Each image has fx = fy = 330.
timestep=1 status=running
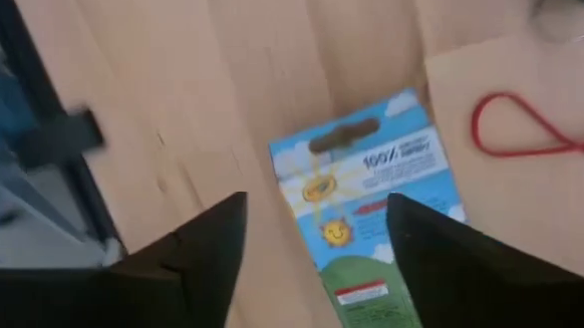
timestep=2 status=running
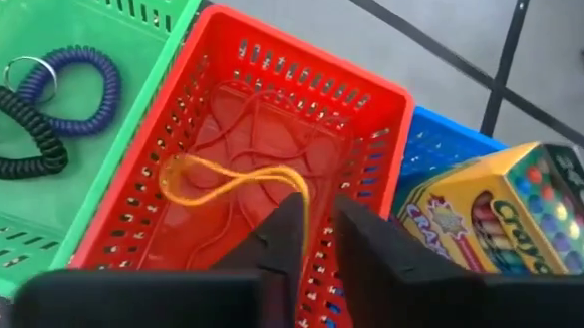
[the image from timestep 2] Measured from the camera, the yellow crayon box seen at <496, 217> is 13.6 cm away.
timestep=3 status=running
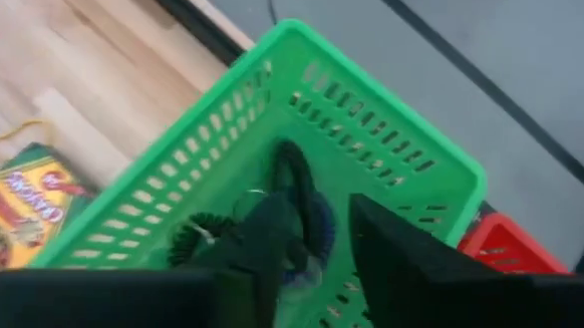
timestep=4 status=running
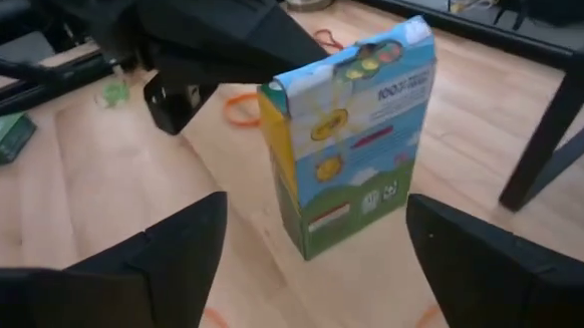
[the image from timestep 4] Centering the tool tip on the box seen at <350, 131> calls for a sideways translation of 1.4 cm right.
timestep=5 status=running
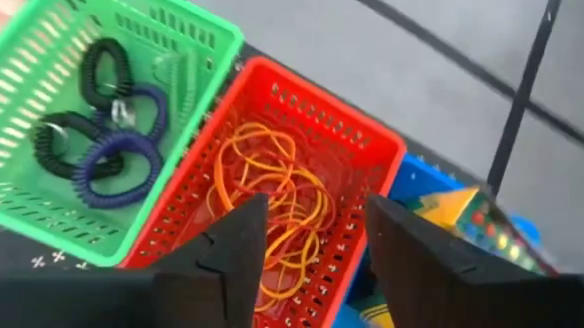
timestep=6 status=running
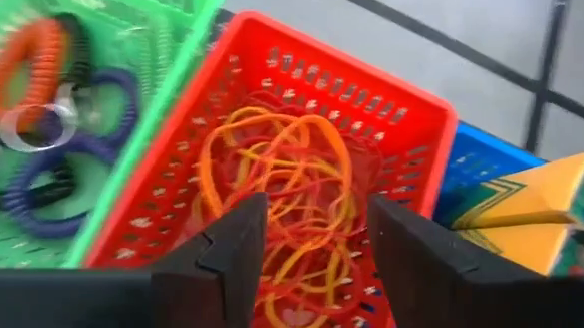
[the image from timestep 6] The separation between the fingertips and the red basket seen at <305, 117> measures 7.2 cm.
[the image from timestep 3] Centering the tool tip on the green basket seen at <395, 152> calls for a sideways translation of 4.0 cm right.
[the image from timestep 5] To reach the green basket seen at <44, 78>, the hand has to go left.
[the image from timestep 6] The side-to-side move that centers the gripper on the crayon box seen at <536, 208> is 7.3 cm right.
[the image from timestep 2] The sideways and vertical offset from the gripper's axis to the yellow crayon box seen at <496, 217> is 7.5 cm right and 1.9 cm down.
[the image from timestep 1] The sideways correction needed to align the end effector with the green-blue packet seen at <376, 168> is 2.6 cm right.
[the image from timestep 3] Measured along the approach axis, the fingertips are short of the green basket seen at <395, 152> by 5.2 cm.
